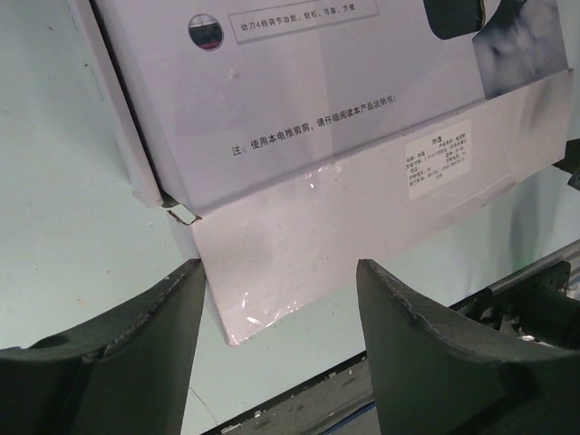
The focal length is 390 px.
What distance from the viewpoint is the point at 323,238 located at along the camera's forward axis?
0.563ft

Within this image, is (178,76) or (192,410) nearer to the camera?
(178,76)

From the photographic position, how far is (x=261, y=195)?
0.492ft

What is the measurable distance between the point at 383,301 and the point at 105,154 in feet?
0.575

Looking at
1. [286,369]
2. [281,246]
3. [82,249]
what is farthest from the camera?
[286,369]

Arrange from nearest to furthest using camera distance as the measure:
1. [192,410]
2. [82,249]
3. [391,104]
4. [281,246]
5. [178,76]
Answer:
[178,76] → [281,246] → [391,104] → [82,249] → [192,410]

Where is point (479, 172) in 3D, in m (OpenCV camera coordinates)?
(0.109, -0.026, 0.223)

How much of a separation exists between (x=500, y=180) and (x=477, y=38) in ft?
0.275

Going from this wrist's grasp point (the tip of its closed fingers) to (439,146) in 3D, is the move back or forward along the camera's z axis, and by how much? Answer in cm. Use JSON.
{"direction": "forward", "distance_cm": 5.2}

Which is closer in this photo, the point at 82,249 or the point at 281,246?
the point at 281,246

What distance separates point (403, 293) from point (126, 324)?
69 millimetres

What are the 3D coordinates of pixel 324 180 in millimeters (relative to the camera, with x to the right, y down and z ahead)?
(15, -15, 165)

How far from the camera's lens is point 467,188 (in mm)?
220

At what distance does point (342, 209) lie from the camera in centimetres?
17.4

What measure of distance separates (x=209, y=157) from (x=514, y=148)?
192mm

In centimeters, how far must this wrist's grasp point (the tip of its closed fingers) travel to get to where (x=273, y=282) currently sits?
1.6

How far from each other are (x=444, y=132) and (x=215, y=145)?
123 mm

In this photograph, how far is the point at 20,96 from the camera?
0.611 feet

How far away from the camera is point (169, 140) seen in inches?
5.29

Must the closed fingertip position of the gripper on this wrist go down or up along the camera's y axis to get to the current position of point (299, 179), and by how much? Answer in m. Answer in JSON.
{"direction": "up", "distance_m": 0.034}

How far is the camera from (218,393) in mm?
290

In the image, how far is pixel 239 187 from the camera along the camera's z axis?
0.483 ft

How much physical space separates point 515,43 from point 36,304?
12.12 inches

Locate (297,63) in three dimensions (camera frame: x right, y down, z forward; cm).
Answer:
(0.3, -6.2, 15.7)

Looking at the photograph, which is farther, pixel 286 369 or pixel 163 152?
pixel 286 369

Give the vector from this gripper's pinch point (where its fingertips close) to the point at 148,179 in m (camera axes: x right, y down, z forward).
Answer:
(-0.054, -0.034, 0.005)

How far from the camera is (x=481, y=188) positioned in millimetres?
228
